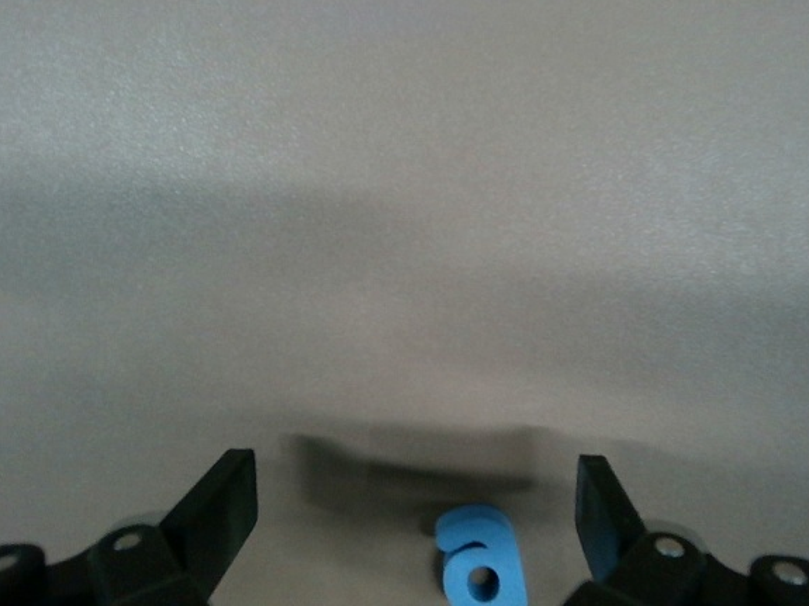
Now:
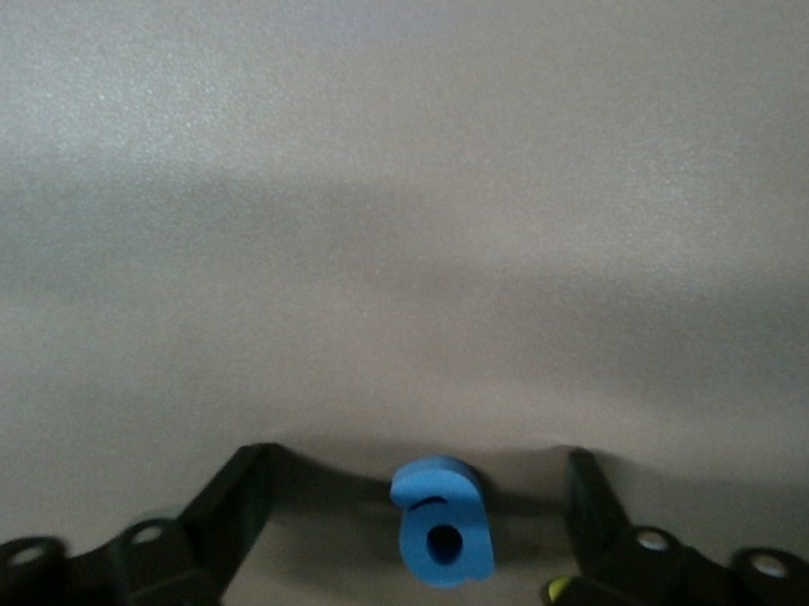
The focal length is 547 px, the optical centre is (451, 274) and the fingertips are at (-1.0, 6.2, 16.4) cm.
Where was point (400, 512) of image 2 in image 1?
[442, 553]
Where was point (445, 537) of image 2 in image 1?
[484, 578]
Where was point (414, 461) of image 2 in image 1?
[454, 508]
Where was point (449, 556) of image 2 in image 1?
[488, 594]
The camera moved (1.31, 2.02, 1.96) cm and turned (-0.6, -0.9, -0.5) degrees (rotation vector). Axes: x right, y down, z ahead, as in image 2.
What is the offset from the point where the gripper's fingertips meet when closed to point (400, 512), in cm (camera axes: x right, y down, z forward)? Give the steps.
In image 1: (442, 553)
Lens distortion: small
With the camera's turn undone = (442, 553) rotated by (0.6, 0.9, 0.5) degrees = (448, 546)
Disparity in x = 448 − 400 = 48 px
Pixels from centre = 448 − 451 = -3 px
Depth = (focal length × move right − pixels from centre × move ahead) ÷ disparity = (547 × 1.31 − (-3) × 1.96) ÷ 48 = (716.57 − (-5.88)) ÷ 48 = 722.45 ÷ 48 = 15.1 cm
Right of the camera = (x − centre x) × depth ÷ focal length = (400 − 451) × 15.1 ÷ 547 = -1.4 cm
Down from the camera = (y − centre y) × depth ÷ focal length = (512 − 274) × 15.1 ÷ 547 = 6.6 cm
Offset = (right, down, depth) − fingertips = (-1.4, 6.6, 15.1) − (-1.0, 6.2, 16.4) = (-0.4, 0.4, -1.3) cm
If I closed now, would that point be between the fingertips? yes
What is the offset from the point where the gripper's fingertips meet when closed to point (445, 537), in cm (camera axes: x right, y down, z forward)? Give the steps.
In image 1: (484, 578)
Lens distortion: small
With the camera's turn undone = (484, 578) rotated by (0.6, 0.9, 0.5) degrees = (490, 571)
Disparity in x = 490 − 445 = 45 px
Pixels from centre = 490 − 451 = 39 px
Depth = (focal length × move right − pixels from centre × move ahead) ÷ disparity = (547 × 1.31 − 39 × 1.96) ÷ 45 = (716.57 − 76.44) ÷ 45 = 640.13 ÷ 45 = 14.2 cm
Right of the camera = (x − centre x) × depth ÷ focal length = (445 − 451) × 14.2 ÷ 547 = -0.2 cm
Down from the camera = (y − centre y) × depth ÷ focal length = (537 − 274) × 14.2 ÷ 547 = 6.8 cm
Offset = (right, down, depth) − fingertips = (-0.2, 6.8, 14.2) − (-1.0, 6.2, 16.4) = (0.8, 0.6, -2.2) cm
If I closed now, would that point be between the fingertips? yes
